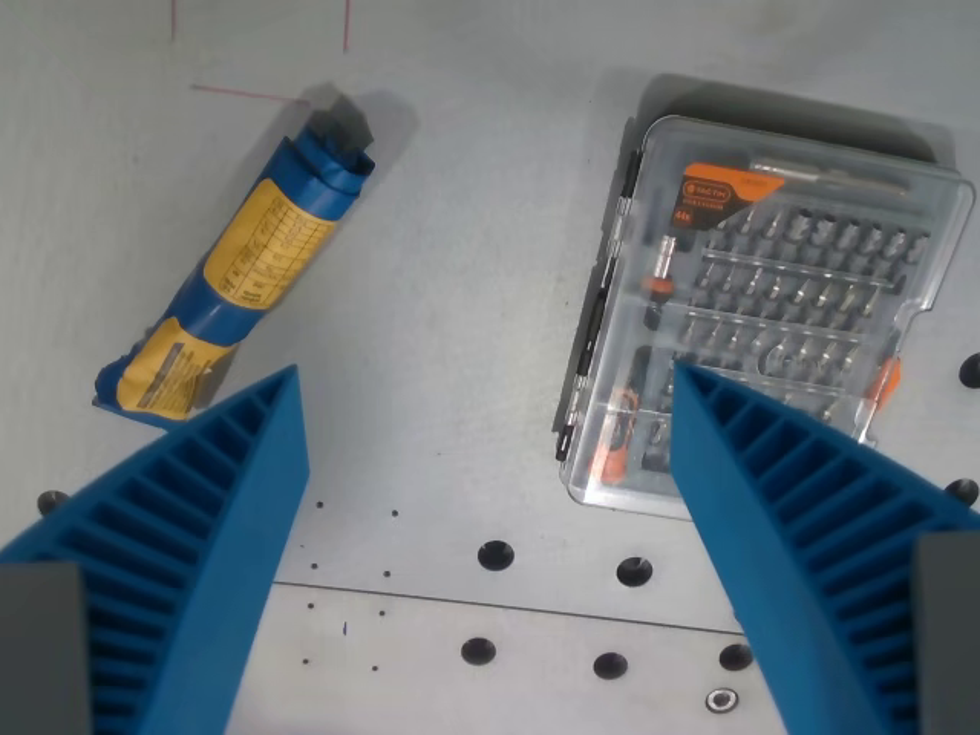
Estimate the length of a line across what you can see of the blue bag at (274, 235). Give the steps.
Actual size ~ 16.1 cm
Edge pixels: (131, 418), (365, 120)
Size in the image = sqrt((365 - 131)**2 + (418 - 120)**2) = 379 px
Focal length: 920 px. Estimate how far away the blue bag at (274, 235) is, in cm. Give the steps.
Distance = focal length * actual size / size in the image = 920 * 16.1 / 379 = 39.1 cm
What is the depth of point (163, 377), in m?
0.39
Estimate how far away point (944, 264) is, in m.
0.39
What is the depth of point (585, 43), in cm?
35.9
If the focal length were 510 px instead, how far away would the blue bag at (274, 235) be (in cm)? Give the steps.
Distance = focal length * actual size / size in the image = 510 * 16.1 / 379 = 21.7 cm
